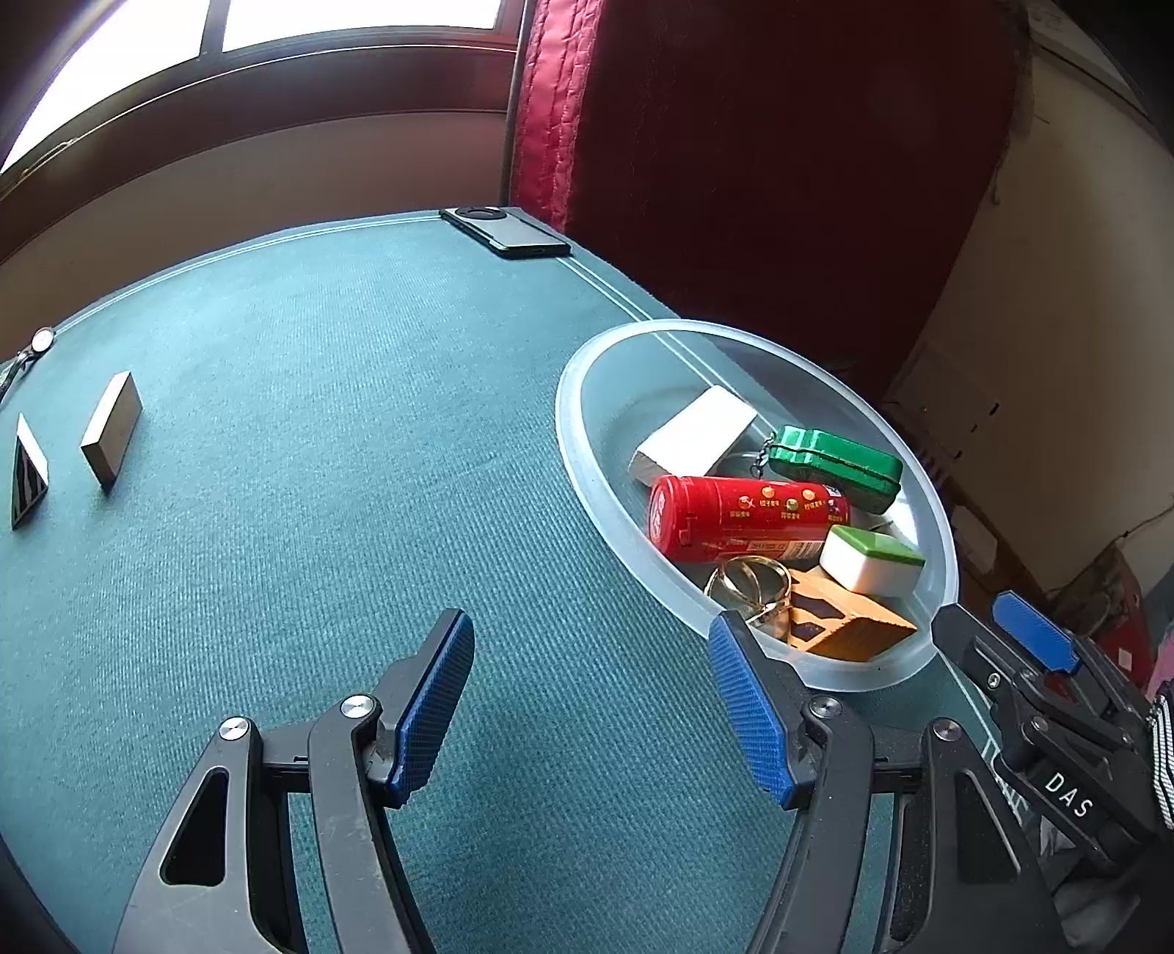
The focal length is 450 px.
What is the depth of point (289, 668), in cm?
11.8
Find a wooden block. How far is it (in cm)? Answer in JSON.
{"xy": [837, 624], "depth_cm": 13.0}
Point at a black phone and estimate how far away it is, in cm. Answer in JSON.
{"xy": [499, 230], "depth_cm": 38.4}
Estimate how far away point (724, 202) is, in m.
0.499
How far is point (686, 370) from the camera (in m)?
0.287
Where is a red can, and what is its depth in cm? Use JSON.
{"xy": [698, 518], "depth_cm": 16.2}
